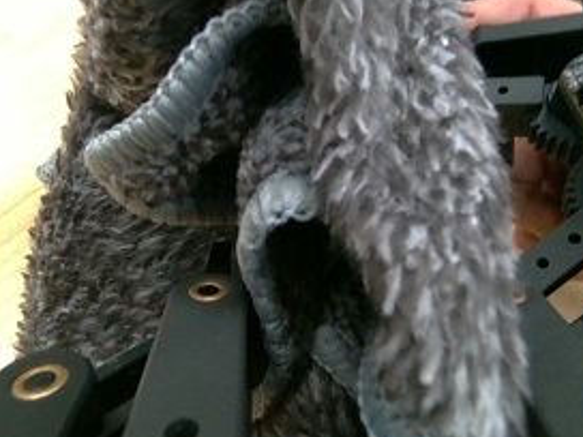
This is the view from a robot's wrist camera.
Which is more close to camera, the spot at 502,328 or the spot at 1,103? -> spot at 502,328
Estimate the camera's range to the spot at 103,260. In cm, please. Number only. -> 11
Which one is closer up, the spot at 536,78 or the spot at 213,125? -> spot at 213,125
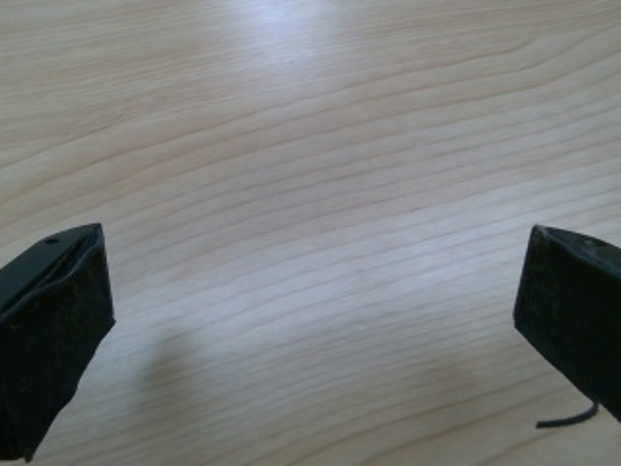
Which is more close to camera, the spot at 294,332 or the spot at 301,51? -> spot at 294,332
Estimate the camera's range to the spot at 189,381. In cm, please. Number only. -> 11
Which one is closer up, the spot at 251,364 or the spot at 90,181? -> spot at 251,364
